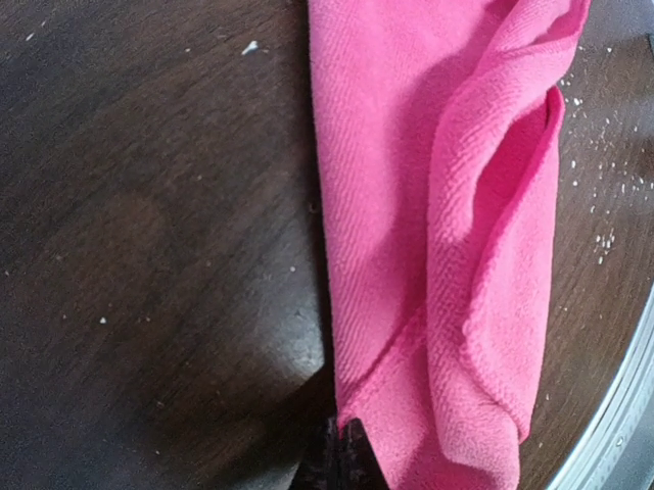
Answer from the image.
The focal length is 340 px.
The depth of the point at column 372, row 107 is 92 millimeters.
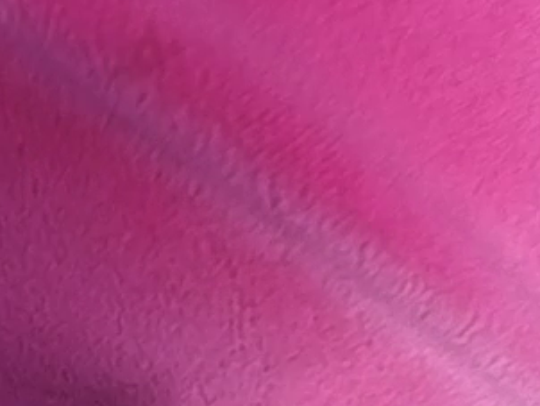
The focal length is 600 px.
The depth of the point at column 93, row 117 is 86 millimeters.
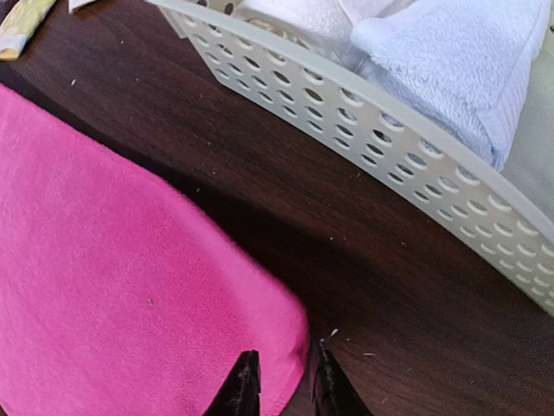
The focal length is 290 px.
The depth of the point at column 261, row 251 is 152 millimeters.
